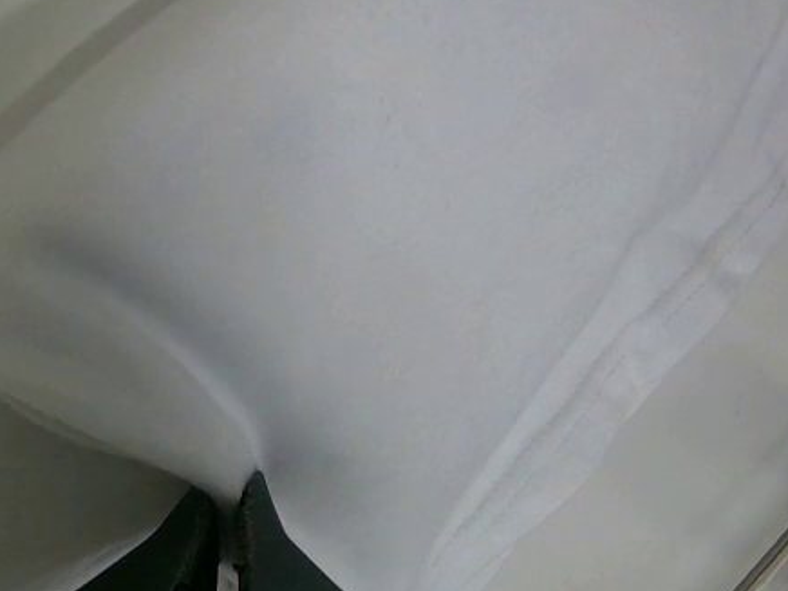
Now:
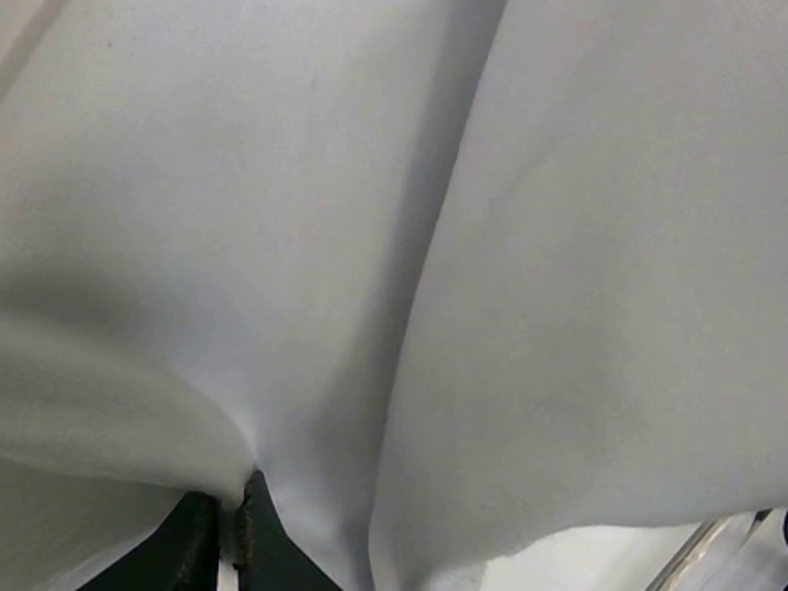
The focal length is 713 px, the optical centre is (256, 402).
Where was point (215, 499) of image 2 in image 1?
on the gripper
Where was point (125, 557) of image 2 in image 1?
on the gripper
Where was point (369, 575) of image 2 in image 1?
out of view
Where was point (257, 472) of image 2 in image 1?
on the gripper
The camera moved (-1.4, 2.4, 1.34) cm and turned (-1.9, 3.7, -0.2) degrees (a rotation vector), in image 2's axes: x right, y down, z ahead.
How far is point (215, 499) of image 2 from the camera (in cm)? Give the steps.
In image 1: it moves with the camera, so can't triangulate
Depth ≈ 12.9 cm
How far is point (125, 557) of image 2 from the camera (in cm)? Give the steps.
In image 1: it moves with the camera, so can't triangulate
Depth ≈ 9.7 cm
